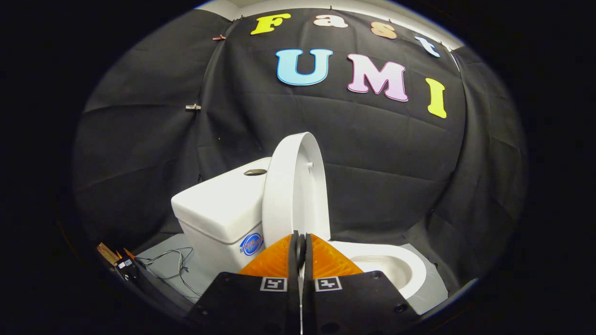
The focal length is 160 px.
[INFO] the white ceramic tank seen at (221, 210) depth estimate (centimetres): 15.2
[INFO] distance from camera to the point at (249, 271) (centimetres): 7.7
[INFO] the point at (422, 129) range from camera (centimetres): 64.0
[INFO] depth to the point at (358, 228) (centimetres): 83.9
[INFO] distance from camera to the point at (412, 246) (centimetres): 66.2
